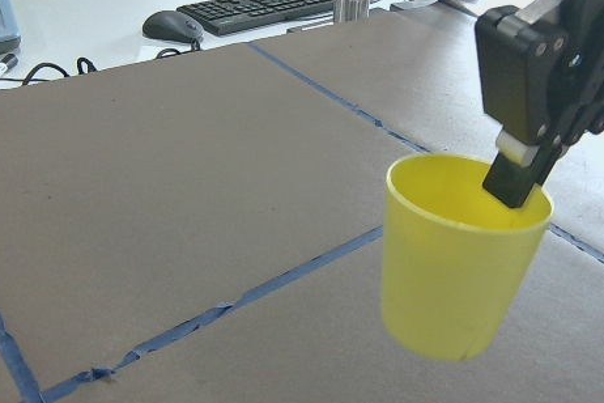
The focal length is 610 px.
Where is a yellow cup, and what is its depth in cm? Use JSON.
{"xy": [459, 249], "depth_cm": 27.4}
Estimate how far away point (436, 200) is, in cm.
32.6
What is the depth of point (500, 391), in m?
0.369
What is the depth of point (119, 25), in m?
1.081
